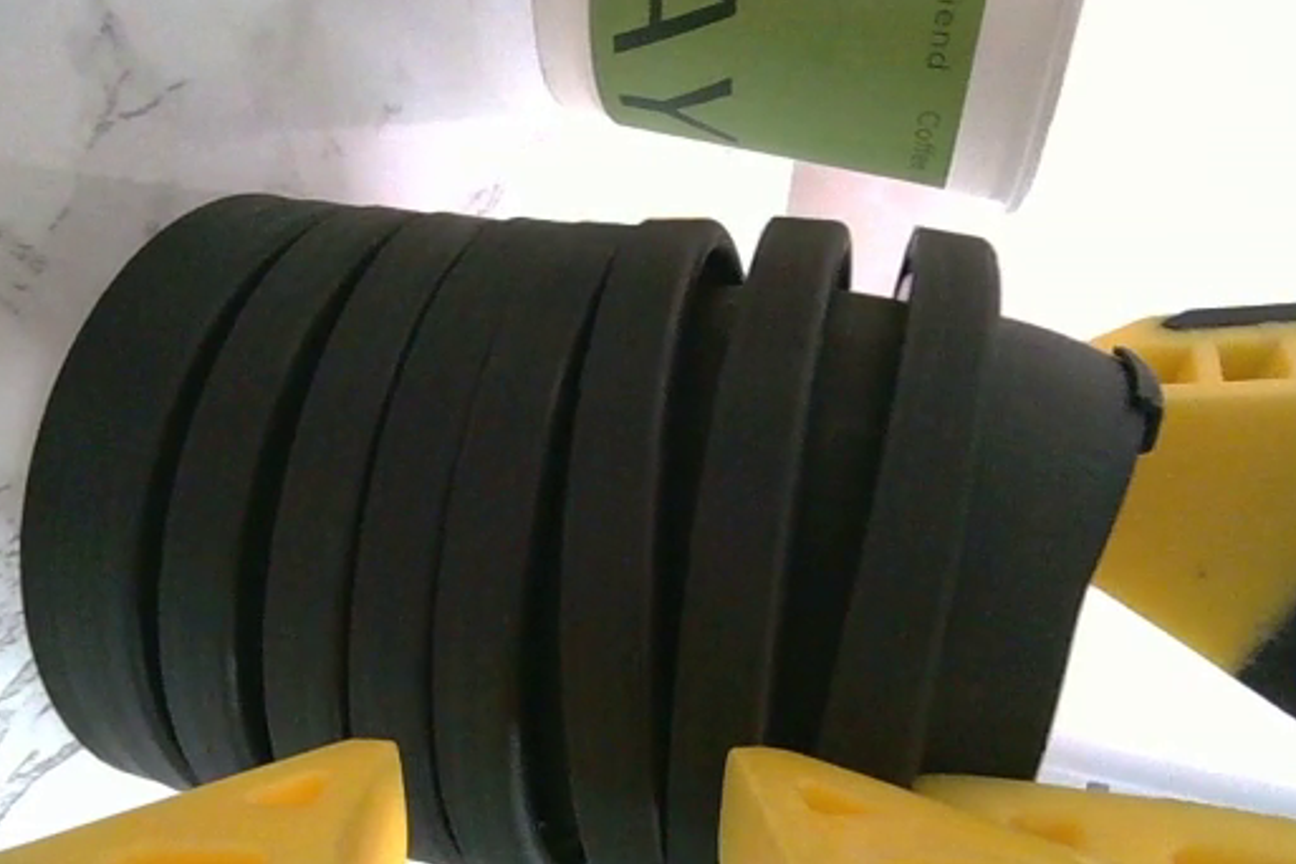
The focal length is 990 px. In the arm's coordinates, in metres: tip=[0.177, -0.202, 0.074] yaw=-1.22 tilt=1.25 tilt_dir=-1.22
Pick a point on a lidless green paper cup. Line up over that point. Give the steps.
Lidless green paper cup: at (867, 29)
Going straight down, the gripper lands at: (189, 692)
Gap right in the image ≈ 0.153 m
Gap up in the image ≈ 0.056 m
Image right, in the arm's axes = (cos(yaw), sin(yaw)) = (cos(-1.22), sin(-1.22)) = (0.344, -0.939)
Image up, in the arm's axes = (-sin(yaw), cos(yaw)) = (0.939, 0.344)
Move = gap right × image right + gap up × image up = 0.153 × (0.344, -0.939) + 0.056 × (0.939, 0.344) = (0.105, -0.124) m
Target = tip + move = (0.177, -0.202) + (0.105, -0.124) = (0.282, -0.326) m
Length of the move = √(0.105² + (-0.124)²) = 0.162 m
Already lined up (within 0.02 m)? 0.162 ≥ 0.02, so no
